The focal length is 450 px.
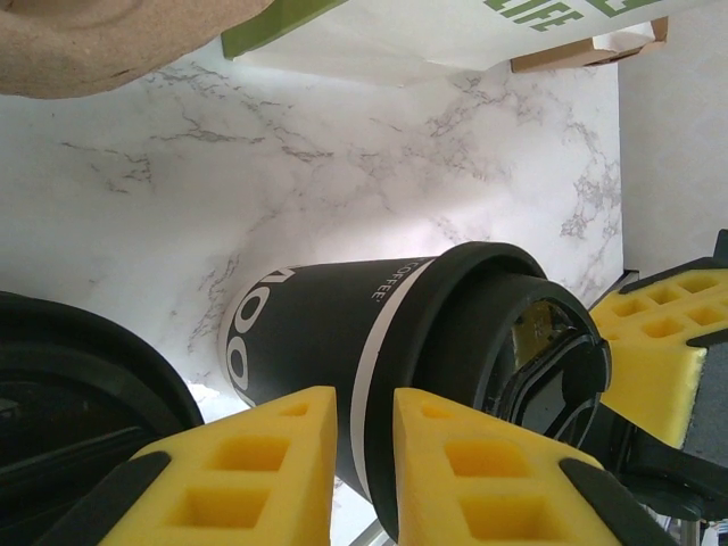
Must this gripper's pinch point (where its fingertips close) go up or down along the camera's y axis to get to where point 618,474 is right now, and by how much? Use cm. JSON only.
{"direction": "down", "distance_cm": 12.6}

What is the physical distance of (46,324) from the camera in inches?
3.37

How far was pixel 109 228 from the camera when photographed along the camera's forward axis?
153 millimetres

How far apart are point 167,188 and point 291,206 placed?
5.6 centimetres

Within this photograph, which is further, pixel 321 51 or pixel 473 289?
pixel 321 51

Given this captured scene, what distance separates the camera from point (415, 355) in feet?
0.344

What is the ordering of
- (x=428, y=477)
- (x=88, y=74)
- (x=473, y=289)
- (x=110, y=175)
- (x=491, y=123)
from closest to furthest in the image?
(x=428, y=477) → (x=88, y=74) → (x=473, y=289) → (x=110, y=175) → (x=491, y=123)

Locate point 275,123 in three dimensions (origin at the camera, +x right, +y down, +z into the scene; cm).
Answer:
(-3.8, -6.5, 19.6)

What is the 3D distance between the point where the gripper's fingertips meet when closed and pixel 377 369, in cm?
1.5

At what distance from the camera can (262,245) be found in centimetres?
19.6

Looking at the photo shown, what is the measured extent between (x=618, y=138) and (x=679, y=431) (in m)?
0.479

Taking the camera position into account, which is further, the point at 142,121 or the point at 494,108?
the point at 494,108

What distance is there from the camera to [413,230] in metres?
0.267

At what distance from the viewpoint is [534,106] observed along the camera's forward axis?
1.193 feet

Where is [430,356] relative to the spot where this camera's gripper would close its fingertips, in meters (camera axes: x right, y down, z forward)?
(0.016, -0.009, 0.014)

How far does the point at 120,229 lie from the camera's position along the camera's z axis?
0.508ft

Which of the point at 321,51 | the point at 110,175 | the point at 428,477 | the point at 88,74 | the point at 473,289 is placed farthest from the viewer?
the point at 321,51

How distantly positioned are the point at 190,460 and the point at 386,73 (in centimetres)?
19.4

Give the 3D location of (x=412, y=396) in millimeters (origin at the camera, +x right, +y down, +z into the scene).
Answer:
(9, 24, 85)

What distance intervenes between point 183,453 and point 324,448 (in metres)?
0.023

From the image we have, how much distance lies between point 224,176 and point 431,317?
11.4 centimetres

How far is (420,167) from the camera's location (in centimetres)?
26.7

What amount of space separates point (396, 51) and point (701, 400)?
15.8 centimetres

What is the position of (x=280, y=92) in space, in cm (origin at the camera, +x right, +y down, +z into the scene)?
(-3.6, -7.9, 19.6)

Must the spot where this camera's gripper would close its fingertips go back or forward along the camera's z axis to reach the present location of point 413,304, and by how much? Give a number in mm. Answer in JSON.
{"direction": "forward", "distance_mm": 18}

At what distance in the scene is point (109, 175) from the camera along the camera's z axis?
152mm

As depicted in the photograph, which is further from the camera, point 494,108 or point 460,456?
point 494,108
